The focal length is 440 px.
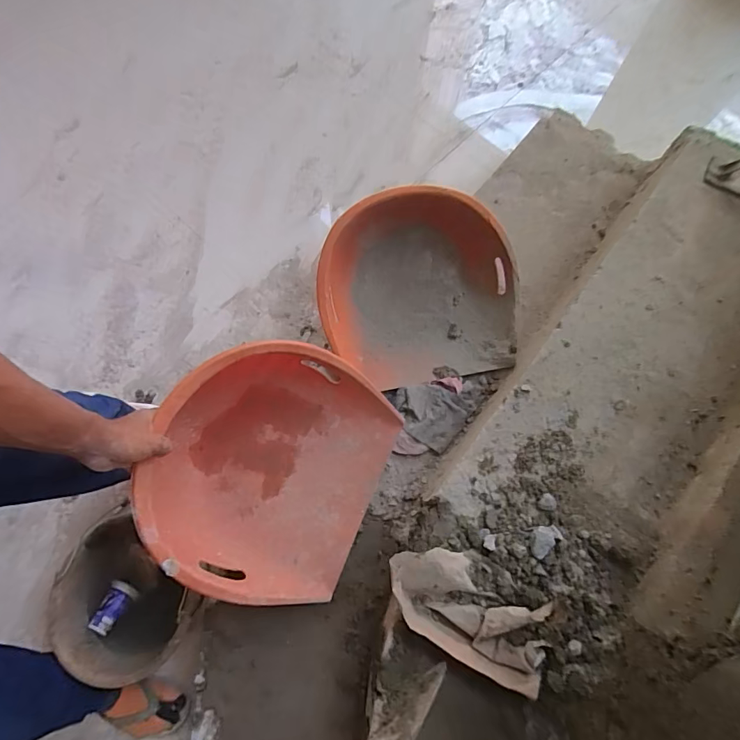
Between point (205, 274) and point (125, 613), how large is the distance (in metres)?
0.85

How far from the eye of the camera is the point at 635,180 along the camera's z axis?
1154mm

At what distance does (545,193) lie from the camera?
1146 millimetres

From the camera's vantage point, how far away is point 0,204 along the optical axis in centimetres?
131.7

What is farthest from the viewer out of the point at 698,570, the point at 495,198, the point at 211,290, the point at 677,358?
the point at 211,290

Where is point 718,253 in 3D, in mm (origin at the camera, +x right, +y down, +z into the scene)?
(726, -242, 913)

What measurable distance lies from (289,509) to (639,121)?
5.606 ft

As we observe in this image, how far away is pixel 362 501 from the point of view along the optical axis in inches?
33.59

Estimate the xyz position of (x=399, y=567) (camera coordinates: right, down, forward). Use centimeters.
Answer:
(4.6, 30.4, 67.5)

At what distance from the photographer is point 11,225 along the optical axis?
4.255 ft

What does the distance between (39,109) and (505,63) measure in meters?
1.48

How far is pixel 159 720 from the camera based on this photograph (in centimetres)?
89.9

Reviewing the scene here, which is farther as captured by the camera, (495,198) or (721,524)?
(495,198)

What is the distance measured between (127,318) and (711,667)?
135.9 centimetres

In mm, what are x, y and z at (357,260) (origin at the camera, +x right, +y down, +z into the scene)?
(-30, -252, 1005)

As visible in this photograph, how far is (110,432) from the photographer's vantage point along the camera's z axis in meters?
0.55

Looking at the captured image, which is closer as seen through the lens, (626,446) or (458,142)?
(626,446)

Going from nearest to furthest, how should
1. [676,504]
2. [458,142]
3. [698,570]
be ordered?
1. [698,570]
2. [676,504]
3. [458,142]

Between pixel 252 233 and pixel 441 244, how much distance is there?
62.4cm

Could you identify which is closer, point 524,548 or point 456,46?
point 524,548

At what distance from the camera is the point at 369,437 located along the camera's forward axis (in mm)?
869

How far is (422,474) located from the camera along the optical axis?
0.93 metres

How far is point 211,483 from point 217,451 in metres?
0.06
